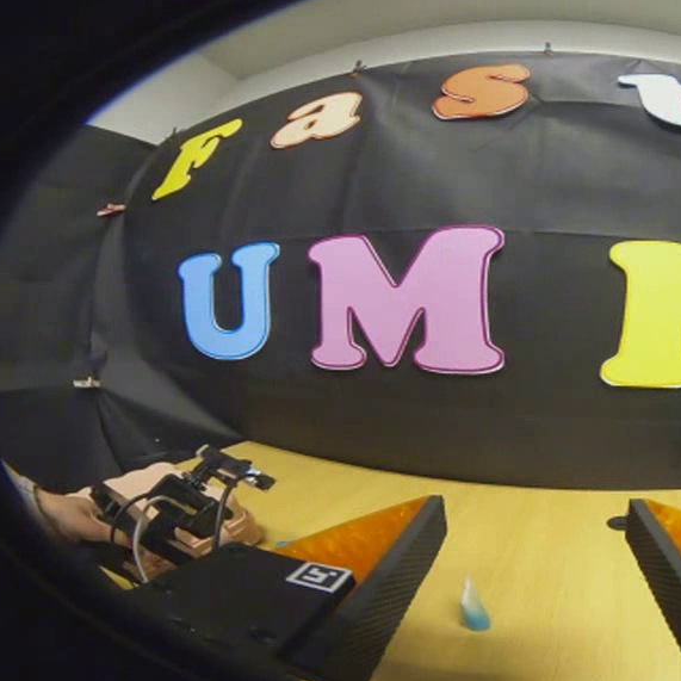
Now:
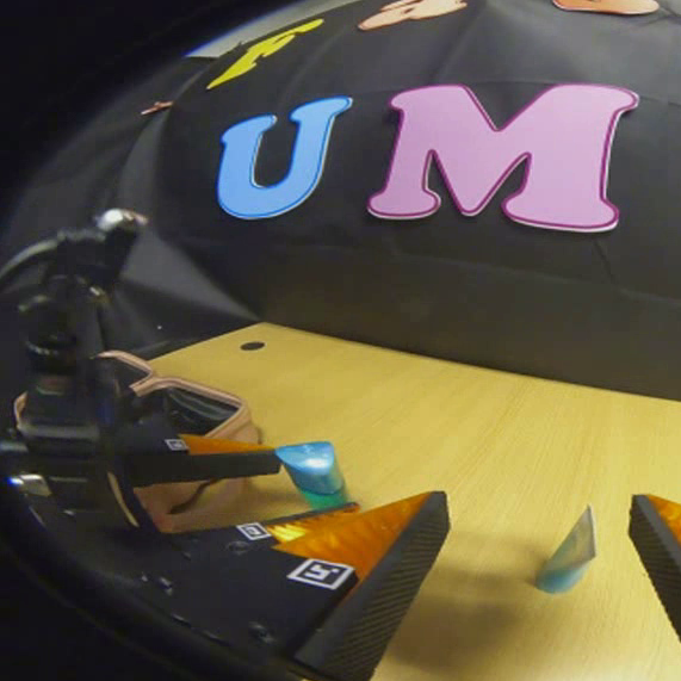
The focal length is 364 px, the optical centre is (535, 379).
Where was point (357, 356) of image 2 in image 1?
[326, 477]
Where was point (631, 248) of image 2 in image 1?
[520, 381]
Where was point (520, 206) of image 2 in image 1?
[426, 357]
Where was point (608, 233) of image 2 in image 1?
[499, 372]
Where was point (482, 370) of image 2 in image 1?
[425, 486]
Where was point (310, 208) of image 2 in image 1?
[267, 354]
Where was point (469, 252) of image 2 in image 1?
[397, 393]
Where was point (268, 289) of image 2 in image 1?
[247, 414]
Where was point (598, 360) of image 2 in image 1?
[515, 471]
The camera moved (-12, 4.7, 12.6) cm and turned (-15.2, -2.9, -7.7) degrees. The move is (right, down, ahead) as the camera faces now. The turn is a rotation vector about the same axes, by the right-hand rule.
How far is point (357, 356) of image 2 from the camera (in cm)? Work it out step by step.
Same point in image 1: (326, 477)
Lens distortion: too large to triangulate
Estimated depth: about 60.1 cm
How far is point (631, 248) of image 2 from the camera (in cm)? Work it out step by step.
Same point in image 1: (520, 381)
Lens distortion: too large to triangulate
Estimated depth: about 46.0 cm
